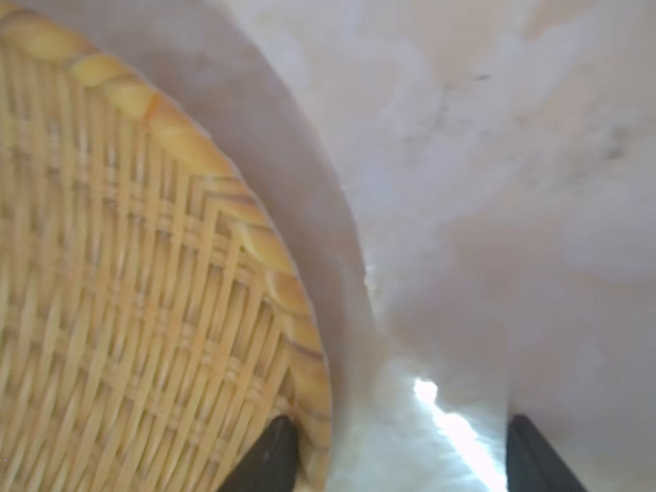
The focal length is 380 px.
What is the depth value of point [329, 215] (cm)?
Roughly 10 cm.
Tell me how far into the scene point [338, 488] sits, measured from the camera. Give it in cm.
Roughly 11 cm.
point [0, 301] or point [564, 367] nearer to camera
Point [564, 367].
Tell me how far into the scene point [465, 418] sits, measured from the camera. Give it in cm.
Roughly 9 cm.
How far does point [329, 184] lie from the point of view of this shot (cm)?
Roughly 9 cm.
How far away does point [625, 423] sit from the point where this was shot (cm)?
Roughly 8 cm.
What distance separates point [329, 215] from point [625, 423] (cm)?
Roughly 8 cm.
